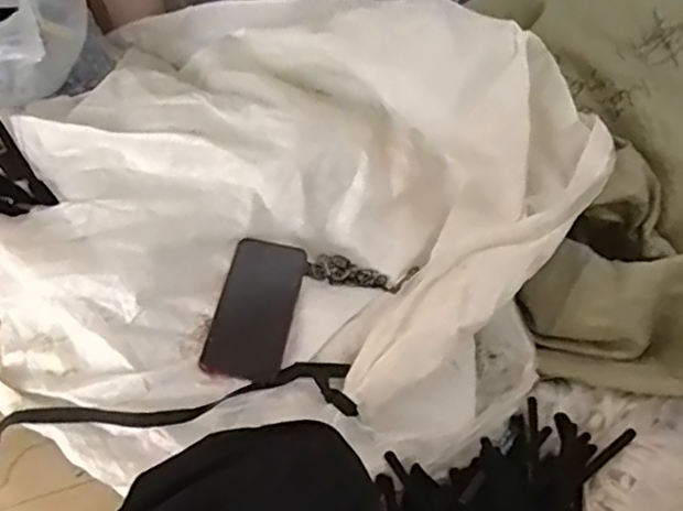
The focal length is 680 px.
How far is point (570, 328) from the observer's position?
2.321 feet

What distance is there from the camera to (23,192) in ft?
2.462

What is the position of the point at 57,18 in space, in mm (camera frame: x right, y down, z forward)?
(-396, -331, 946)

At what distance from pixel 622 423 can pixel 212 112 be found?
55.0 cm

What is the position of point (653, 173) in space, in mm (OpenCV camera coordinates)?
(341, -90, 740)

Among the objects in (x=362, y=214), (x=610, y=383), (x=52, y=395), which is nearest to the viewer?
(x=52, y=395)

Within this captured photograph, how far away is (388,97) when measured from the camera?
741 mm

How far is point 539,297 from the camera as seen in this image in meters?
0.737

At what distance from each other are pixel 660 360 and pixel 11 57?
821 millimetres

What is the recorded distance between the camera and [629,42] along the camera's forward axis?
85.8 cm

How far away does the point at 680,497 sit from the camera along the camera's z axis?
62.4 cm

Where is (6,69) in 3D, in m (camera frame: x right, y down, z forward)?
(-0.416, -0.230, 0.841)

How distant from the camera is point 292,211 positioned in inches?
29.94

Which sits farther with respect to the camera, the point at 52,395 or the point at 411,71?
the point at 411,71

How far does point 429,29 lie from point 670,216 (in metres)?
0.330

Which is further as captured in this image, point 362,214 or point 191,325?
point 362,214

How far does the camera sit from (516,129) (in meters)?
0.679

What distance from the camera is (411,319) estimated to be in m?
0.648

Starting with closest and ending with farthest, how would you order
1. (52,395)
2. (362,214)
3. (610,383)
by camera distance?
1. (52,395)
2. (610,383)
3. (362,214)

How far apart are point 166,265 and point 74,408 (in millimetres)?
161

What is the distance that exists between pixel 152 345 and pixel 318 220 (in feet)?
0.749

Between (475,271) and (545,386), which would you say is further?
(545,386)

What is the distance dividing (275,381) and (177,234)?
19.5 cm
